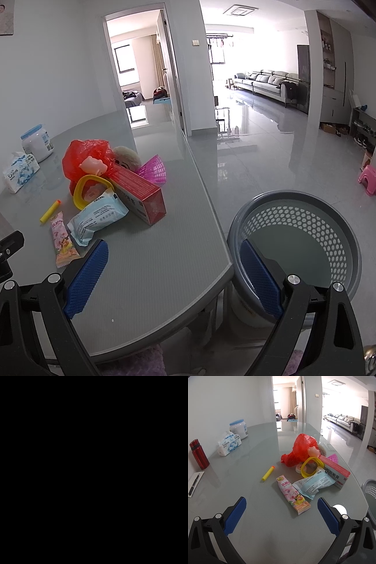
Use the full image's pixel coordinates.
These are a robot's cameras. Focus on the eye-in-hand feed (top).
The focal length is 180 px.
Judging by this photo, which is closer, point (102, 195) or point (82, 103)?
point (102, 195)

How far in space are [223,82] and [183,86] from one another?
4747 millimetres

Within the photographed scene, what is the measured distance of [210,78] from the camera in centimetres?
199.7

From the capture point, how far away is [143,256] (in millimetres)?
227

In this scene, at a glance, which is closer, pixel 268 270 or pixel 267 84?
pixel 268 270

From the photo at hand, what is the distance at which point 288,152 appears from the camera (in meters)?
1.888

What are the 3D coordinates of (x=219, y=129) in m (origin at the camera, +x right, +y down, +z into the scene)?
(0.486, -0.881, 2.566)

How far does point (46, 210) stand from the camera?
12.87 inches

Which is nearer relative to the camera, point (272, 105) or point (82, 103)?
point (82, 103)

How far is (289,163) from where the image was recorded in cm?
171.1

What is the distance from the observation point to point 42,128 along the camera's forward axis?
0.588 metres

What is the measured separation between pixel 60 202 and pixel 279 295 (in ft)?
1.416

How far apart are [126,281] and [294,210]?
353 millimetres

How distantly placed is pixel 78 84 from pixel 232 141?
76.13 inches

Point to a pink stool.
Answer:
[371,179]

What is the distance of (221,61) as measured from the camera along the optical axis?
5.281 m

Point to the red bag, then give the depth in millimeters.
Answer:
(81, 157), 273 millimeters

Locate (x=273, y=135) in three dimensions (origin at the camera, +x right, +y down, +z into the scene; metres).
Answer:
(1.245, -0.769, 2.301)

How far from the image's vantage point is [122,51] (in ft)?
14.313

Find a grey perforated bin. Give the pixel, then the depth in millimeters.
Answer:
(297, 246), 360 millimeters
